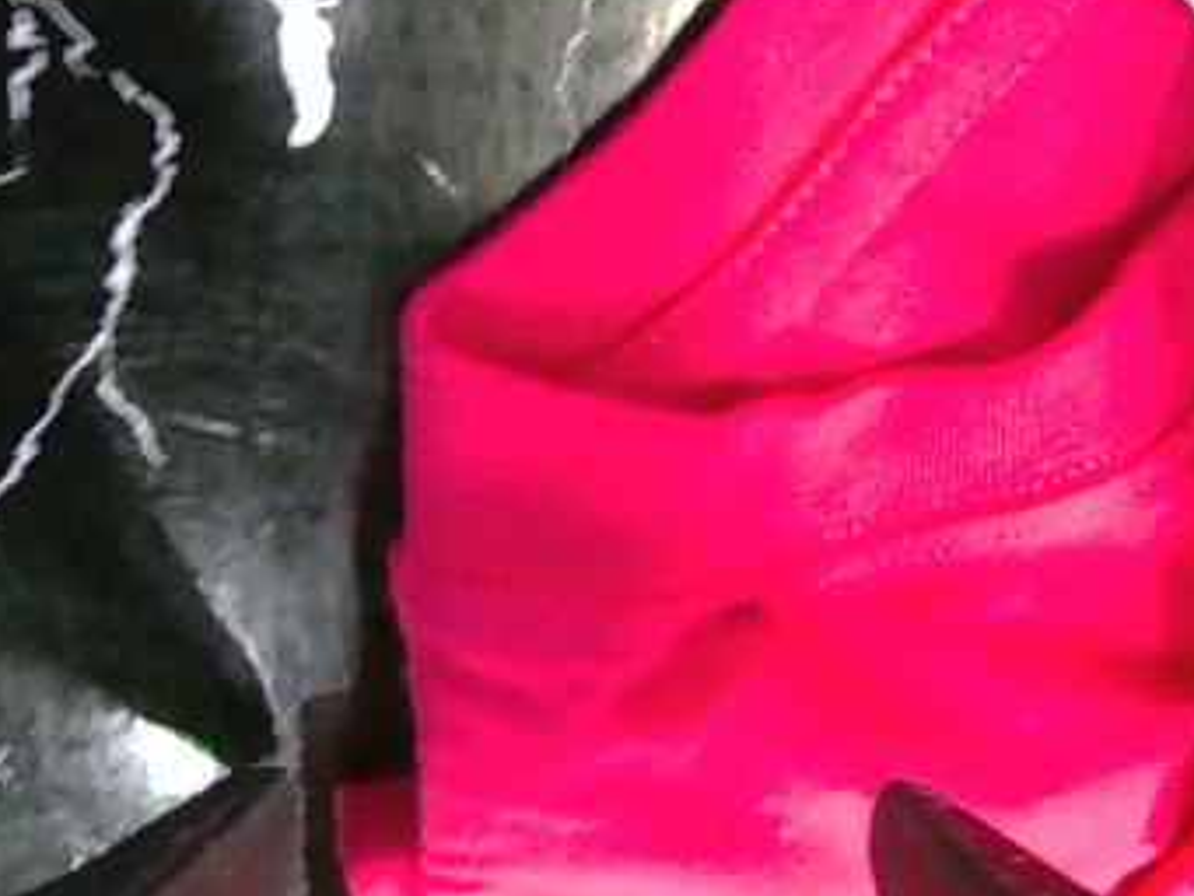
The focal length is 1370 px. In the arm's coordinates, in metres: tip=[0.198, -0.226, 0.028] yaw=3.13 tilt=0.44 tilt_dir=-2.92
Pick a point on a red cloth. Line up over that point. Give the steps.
Red cloth: at (1003, 421)
Where the gripper would land: (582, 812)
Offset right in the image ≈ 0.053 m
Offset up in the image ≈ 0.034 m
Image right, in the arm's axes = (cos(yaw), sin(yaw)) = (cos(3.13), sin(3.13)) = (-1.000, 0.012)
Image up, in the arm's axes = (-sin(yaw), cos(yaw)) = (-0.012, -1.000)
Move = offset right * image right + offset up * image up = 0.053 * (-1.000, 0.012) + 0.034 * (-0.012, -1.000) = (-0.053, -0.033) m
Goal = tip + move = (0.198, -0.226) + (-0.053, -0.033) = (0.145, -0.259) m
Distance to move = sqrt((-0.053)^2 + (-0.033)^2) = 0.062 m
Lined up already (within 0.02 m)? 0.062 >= 0.02, so no
